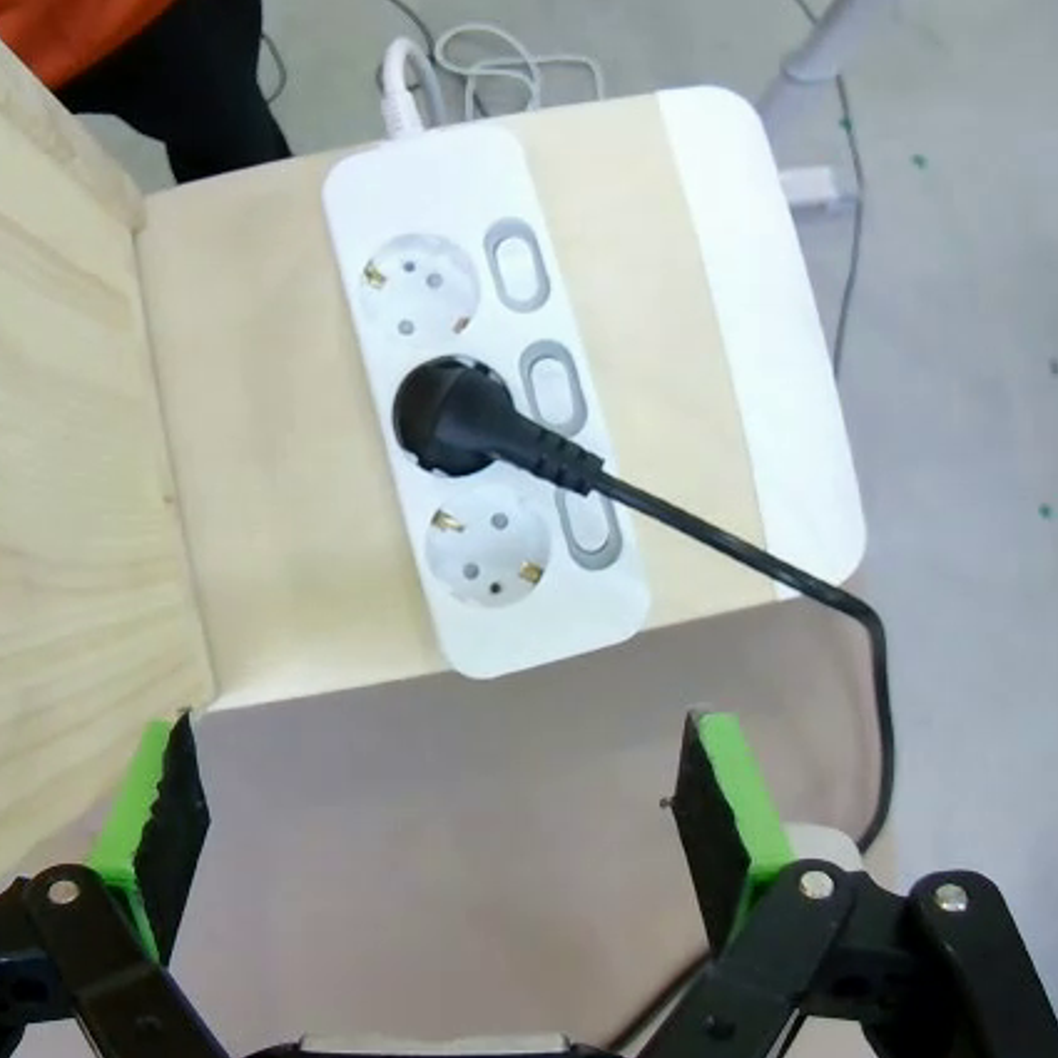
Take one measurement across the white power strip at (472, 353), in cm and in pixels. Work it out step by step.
True size ≈ 17.8 cm
Edge pixels: (415, 134), (553, 659)
Size in pixels = √((553 - 415)² + (659 - 134)²) = 543 px
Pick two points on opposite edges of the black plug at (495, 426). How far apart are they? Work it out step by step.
True size ≈ 5.9 cm
Edge pixels: (394, 401), (583, 448)
Size in pixels = √((583 - 394)² + (448 - 401)²) = 195 px
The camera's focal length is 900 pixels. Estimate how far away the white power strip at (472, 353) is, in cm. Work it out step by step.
Distance = focal length · true size / size in pixels = 900 · 17.8 / 543 = 29.5 cm
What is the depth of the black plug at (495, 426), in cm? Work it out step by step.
Distance = focal length · true size / size in pixels = 900 · 5.9 / 195 = 27.2 cm
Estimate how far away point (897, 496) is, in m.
1.288
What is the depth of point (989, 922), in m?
0.076
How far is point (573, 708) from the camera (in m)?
0.366
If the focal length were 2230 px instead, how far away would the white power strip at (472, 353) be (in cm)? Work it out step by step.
Distance = focal length · true size / size in pixels = 2230 · 17.8 / 543 = 73.1 cm
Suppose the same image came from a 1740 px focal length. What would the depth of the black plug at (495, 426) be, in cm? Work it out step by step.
Distance = focal length · true size / size in pixels = 1740 · 5.9 / 195 = 52.6 cm
